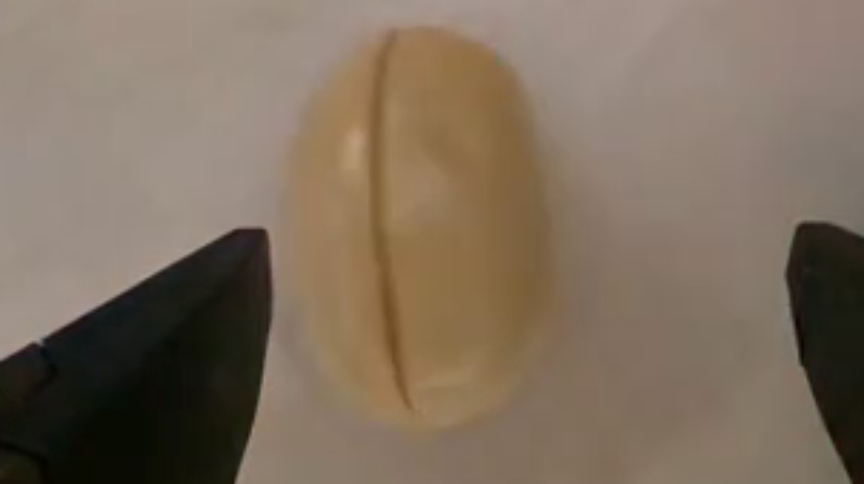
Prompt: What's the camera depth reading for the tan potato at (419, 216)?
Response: Depth: 114 mm.

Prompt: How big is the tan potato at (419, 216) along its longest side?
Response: About 51 mm.

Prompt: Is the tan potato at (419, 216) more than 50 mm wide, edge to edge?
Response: No

